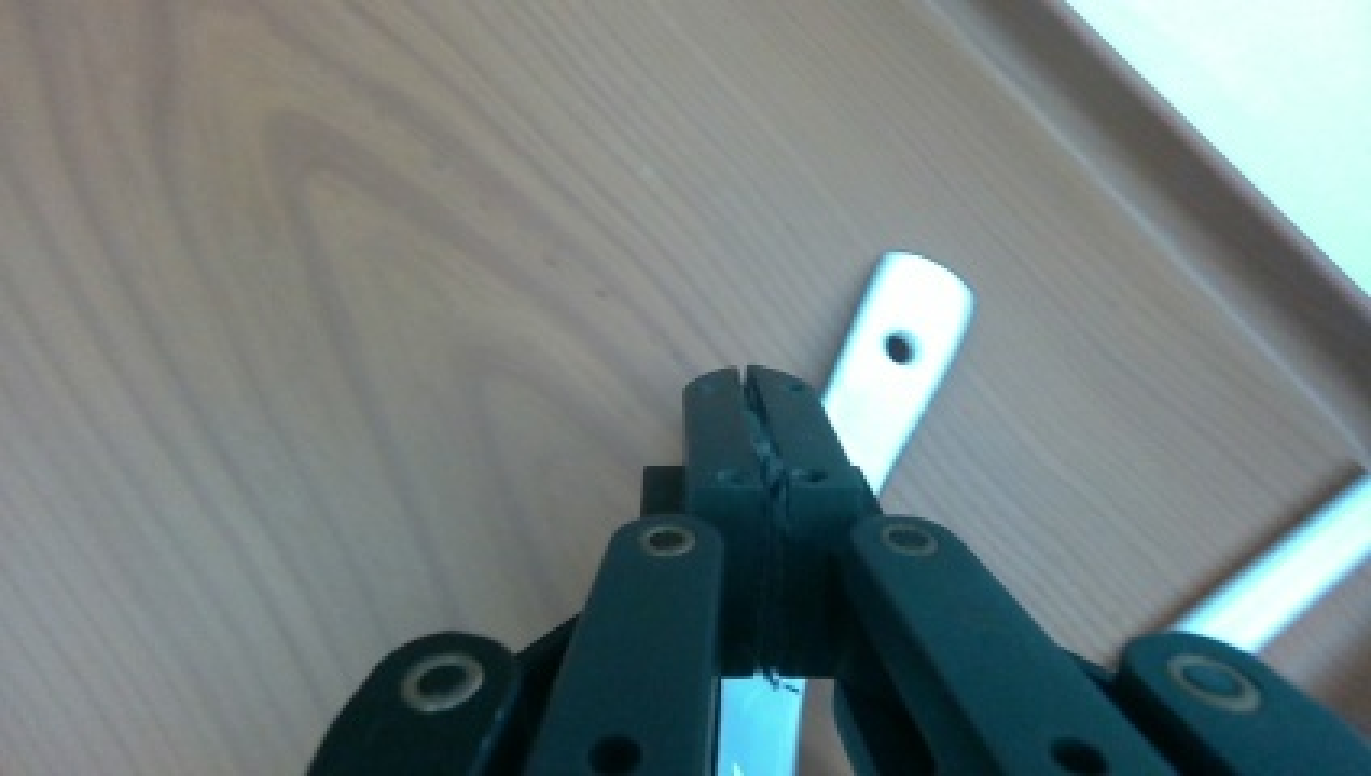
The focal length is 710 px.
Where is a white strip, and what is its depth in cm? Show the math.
Location: (1262, 599)
Endpoints: (1271, 551), (1313, 604)
Size in pixels = √((1313 - 1271)² + (604 - 551)²) = 68 px
Real size ≈ 1.1 cm
Depth = focal length × real size / size in pixels = 710 × 1.1 / 68 = 11.5 cm
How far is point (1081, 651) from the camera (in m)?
0.116
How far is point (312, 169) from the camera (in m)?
0.137
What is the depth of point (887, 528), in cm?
7.2
